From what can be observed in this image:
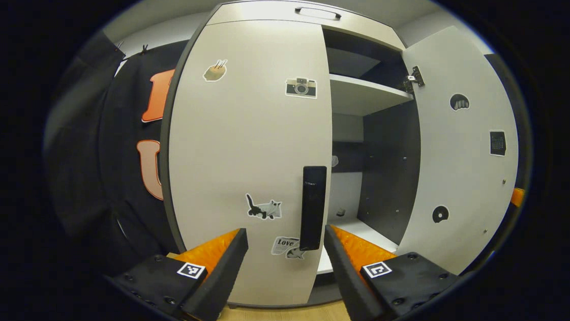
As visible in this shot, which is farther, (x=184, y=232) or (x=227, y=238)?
(x=184, y=232)

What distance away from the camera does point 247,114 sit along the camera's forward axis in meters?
0.222

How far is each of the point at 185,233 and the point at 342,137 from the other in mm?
573

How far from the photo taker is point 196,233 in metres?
0.227

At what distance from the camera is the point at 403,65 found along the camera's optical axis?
268mm

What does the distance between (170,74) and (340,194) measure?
3.341 feet

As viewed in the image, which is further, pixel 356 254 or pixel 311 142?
pixel 311 142

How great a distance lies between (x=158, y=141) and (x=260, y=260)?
27.39 inches

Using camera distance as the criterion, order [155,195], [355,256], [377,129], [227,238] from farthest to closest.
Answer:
[155,195] > [377,129] > [227,238] > [355,256]

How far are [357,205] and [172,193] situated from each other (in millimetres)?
637

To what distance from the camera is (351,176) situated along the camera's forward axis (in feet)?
1.910

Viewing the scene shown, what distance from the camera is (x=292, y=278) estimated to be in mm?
258

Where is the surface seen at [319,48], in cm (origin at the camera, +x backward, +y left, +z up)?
(-22.3, -6.3, 22.8)

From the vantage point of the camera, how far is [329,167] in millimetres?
238

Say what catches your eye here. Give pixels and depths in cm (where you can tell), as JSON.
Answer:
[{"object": "shelves", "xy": [366, 94], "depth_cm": 31.7}, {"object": "handle", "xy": [318, 11]}]

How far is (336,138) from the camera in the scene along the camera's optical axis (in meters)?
0.566

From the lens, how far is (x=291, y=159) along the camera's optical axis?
0.761 ft

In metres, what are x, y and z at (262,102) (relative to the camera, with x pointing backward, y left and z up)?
(-0.222, 0.033, 0.096)
